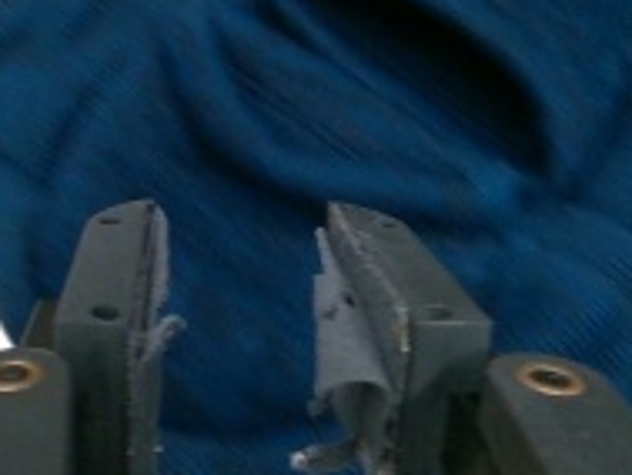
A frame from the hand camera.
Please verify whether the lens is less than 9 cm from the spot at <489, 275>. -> no
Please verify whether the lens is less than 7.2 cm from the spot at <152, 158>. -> no
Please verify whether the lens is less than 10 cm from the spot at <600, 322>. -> no
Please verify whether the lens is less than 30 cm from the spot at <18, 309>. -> yes
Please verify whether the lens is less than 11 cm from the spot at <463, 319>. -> yes
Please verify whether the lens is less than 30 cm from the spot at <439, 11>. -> yes
